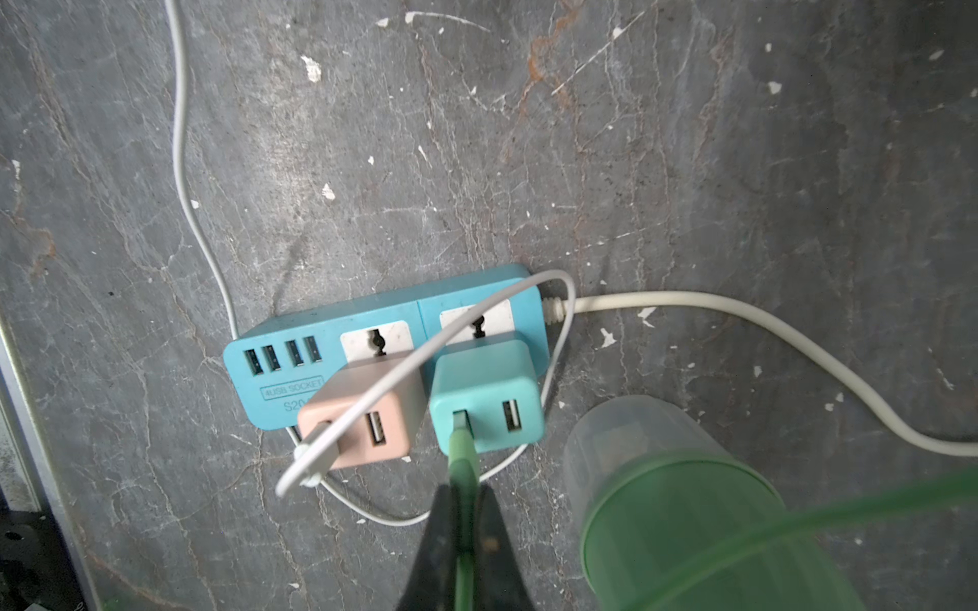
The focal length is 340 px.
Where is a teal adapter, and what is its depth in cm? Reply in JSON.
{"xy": [484, 383], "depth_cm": 12.1}
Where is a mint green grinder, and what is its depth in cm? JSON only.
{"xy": [663, 495], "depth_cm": 13.3}
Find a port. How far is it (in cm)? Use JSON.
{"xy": [511, 410], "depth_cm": 12.1}
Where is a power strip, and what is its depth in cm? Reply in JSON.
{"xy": [283, 359], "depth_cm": 16.6}
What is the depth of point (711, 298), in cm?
18.2
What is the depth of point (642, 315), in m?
0.188
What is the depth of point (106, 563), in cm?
24.7
